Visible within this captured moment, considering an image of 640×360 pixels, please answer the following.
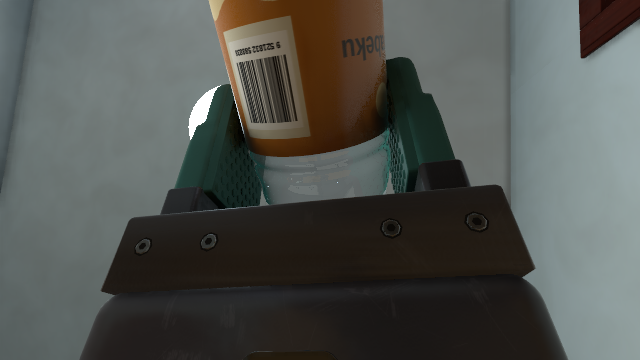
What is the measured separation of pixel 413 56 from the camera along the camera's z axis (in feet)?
5.478

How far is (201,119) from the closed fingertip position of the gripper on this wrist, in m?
1.860

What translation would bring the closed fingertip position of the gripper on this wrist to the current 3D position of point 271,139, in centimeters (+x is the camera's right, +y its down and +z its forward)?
(-1.5, 1.9, -3.3)

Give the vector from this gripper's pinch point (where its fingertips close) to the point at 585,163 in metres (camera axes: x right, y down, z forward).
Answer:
(0.912, -0.024, 0.853)

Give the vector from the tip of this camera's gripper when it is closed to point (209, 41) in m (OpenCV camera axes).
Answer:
(-0.743, -0.901, 1.799)

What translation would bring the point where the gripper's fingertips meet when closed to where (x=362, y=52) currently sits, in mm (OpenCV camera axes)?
(14, -6, -41)

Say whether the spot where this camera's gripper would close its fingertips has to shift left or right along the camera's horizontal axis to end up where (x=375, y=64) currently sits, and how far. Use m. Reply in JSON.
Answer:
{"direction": "right", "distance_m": 0.019}

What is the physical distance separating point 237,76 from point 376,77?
4.5 cm

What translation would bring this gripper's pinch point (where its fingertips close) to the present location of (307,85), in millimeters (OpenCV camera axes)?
(-2, 5, -44)

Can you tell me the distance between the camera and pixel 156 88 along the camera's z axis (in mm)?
1960

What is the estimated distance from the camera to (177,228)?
0.073 meters

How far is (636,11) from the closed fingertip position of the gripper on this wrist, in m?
1.186

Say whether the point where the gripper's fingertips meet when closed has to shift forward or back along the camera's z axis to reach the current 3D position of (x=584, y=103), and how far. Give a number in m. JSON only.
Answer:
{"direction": "forward", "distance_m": 0.871}

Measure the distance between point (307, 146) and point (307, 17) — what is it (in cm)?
3.6

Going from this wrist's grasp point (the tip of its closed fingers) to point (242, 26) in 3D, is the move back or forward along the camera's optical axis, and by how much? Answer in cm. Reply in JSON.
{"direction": "back", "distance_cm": 4.6}

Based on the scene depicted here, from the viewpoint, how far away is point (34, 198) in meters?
2.042

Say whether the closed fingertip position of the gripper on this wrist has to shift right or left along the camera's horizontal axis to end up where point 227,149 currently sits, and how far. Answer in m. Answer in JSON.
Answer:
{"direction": "left", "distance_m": 0.031}

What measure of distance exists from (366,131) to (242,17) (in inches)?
1.96

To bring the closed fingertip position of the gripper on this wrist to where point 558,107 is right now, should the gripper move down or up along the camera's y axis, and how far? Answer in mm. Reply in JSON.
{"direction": "up", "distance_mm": 257}

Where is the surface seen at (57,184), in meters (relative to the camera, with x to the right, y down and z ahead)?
(-1.855, 0.032, 2.020)
